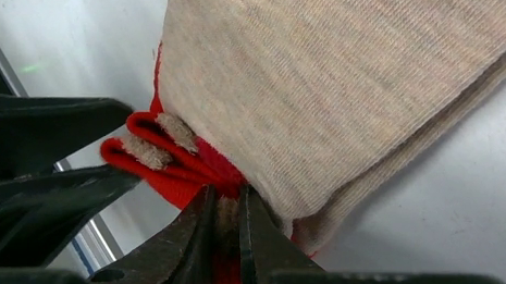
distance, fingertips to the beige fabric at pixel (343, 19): 7.7 cm.
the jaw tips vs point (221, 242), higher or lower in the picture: Higher.
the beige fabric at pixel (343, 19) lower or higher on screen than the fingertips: Higher.
